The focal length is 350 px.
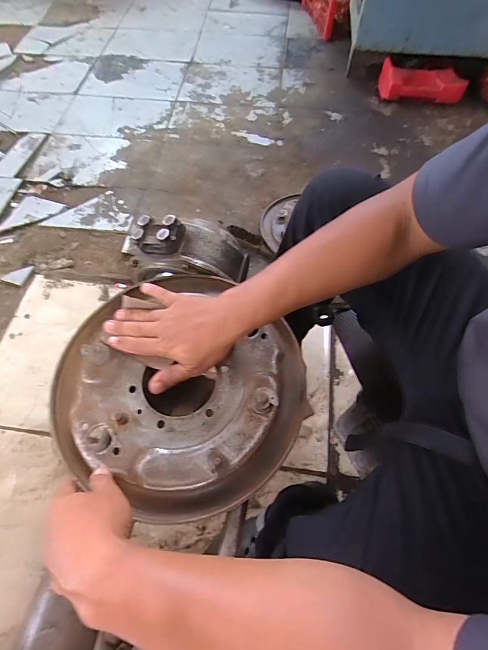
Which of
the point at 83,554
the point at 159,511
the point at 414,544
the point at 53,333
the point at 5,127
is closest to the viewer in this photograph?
the point at 83,554

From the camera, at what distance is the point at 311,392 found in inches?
31.30

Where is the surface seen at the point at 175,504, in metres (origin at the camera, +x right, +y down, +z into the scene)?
(-0.074, 0.193, 0.375)

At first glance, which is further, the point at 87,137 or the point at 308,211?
the point at 87,137

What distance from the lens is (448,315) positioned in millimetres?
427

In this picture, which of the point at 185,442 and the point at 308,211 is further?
the point at 308,211

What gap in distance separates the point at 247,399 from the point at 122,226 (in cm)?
79.4

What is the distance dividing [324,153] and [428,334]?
0.969 m

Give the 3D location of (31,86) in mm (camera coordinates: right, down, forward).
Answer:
(-827, -929, 1353)

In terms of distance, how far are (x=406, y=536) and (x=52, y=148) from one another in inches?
56.04

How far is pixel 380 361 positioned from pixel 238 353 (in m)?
0.244

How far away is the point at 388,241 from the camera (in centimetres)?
33.9

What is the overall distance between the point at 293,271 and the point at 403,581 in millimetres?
286

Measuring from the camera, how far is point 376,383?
21.70 inches

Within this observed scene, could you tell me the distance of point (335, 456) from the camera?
0.730 meters

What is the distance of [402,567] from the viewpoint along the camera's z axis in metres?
0.287

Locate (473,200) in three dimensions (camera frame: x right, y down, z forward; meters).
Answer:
(0.183, -0.100, 0.277)

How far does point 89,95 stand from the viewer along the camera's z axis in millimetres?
1345

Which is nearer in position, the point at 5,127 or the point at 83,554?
the point at 83,554

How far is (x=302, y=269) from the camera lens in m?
0.363

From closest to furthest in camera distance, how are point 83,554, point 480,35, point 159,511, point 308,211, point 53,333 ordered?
1. point 83,554
2. point 159,511
3. point 308,211
4. point 53,333
5. point 480,35

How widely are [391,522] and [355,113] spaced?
4.545ft

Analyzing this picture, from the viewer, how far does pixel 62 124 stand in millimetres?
1243
